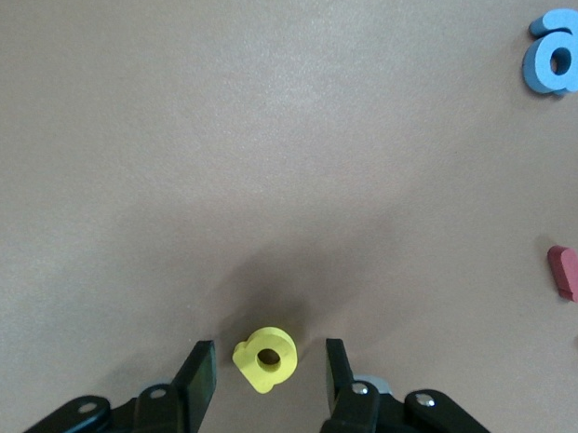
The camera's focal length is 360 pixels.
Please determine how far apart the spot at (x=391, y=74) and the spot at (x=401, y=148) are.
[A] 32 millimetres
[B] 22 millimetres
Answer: A
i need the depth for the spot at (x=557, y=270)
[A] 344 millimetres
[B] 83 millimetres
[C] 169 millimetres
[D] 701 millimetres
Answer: C
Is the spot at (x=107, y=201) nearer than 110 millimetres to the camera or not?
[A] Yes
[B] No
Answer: B
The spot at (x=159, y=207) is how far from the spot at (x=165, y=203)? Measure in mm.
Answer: 3 millimetres
